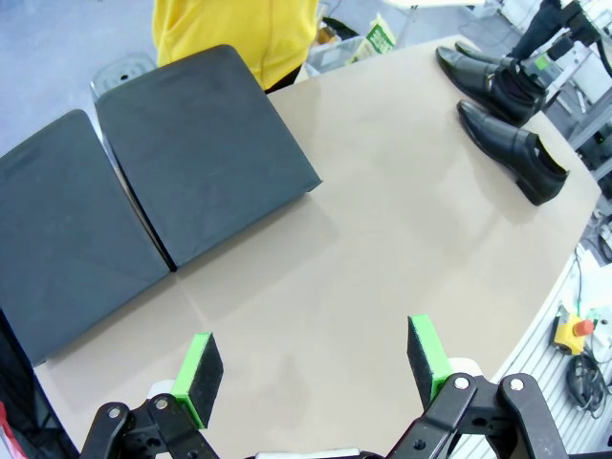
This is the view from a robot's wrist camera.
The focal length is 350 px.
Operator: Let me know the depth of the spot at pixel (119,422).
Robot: 8.0 cm
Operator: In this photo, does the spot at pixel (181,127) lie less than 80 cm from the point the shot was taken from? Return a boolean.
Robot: True
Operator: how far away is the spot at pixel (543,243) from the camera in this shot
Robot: 57.7 cm
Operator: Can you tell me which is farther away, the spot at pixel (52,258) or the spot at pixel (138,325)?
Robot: The spot at pixel (138,325)
